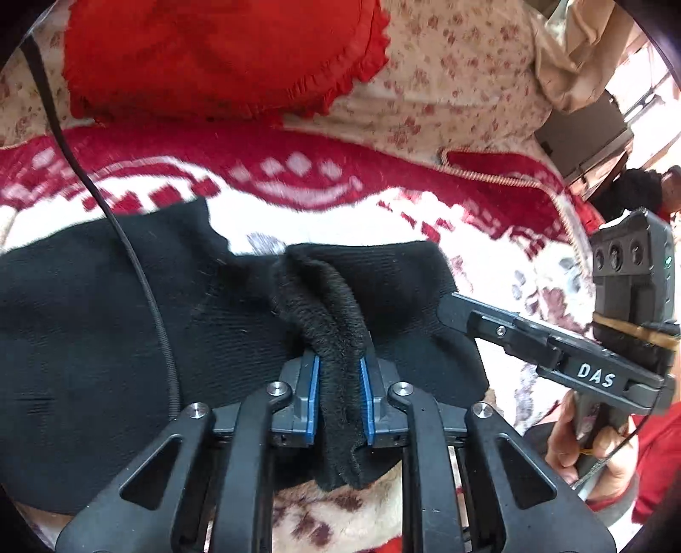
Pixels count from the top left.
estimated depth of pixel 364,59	9.8 inches
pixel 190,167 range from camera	6.6 inches
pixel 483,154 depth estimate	18.8 inches
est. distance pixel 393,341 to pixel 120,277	5.8 inches
